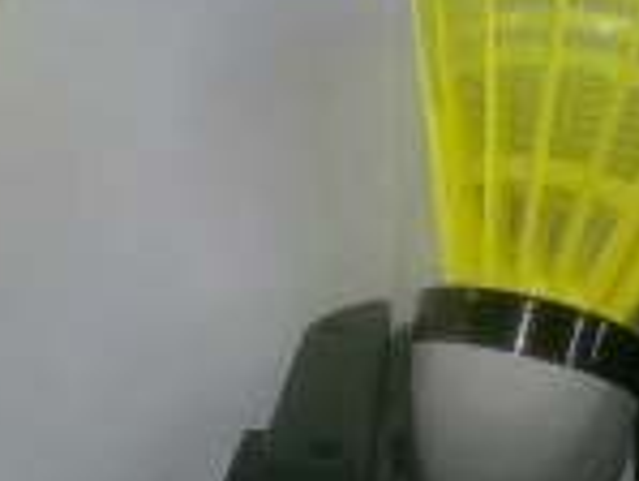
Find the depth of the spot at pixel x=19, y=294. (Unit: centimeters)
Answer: Roughly 12.3 cm from the viewpoint.
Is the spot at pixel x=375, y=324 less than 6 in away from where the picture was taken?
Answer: yes
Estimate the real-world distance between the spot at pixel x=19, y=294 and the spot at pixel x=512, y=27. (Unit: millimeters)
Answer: They're about 72 mm apart.
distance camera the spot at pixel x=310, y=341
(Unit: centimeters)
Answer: The spot at pixel x=310, y=341 sits about 8.9 cm away.
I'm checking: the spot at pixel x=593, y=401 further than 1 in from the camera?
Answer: yes
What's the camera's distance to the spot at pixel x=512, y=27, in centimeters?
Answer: Maybe 8.3 cm.
